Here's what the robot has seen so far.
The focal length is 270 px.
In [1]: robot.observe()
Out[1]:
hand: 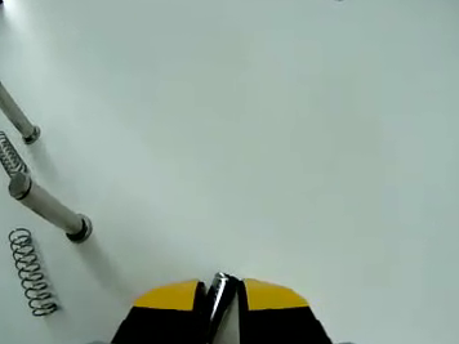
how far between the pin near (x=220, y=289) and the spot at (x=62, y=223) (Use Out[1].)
About 3.2 inches

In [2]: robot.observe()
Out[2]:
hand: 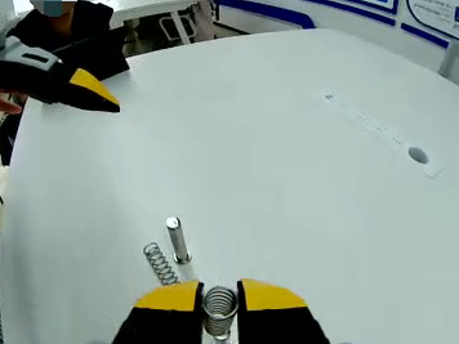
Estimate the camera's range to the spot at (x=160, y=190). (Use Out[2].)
About 12.6 inches

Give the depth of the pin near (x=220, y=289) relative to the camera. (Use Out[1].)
About 4.5 inches

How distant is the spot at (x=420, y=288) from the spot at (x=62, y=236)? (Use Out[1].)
About 8.3 inches

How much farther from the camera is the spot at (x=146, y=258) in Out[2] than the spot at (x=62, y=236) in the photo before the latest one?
4.6 inches

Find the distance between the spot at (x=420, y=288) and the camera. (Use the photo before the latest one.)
About 4.6 inches

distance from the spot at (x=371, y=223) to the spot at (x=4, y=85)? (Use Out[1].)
About 13.7 inches

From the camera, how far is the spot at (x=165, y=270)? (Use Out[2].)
About 9.2 inches

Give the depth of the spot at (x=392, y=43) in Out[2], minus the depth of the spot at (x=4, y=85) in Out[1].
60.6 inches

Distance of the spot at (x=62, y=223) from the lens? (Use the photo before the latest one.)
About 4.5 inches

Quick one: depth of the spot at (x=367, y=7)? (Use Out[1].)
About 10.6 inches

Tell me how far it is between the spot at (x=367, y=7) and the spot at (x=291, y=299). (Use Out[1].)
About 13.8 inches

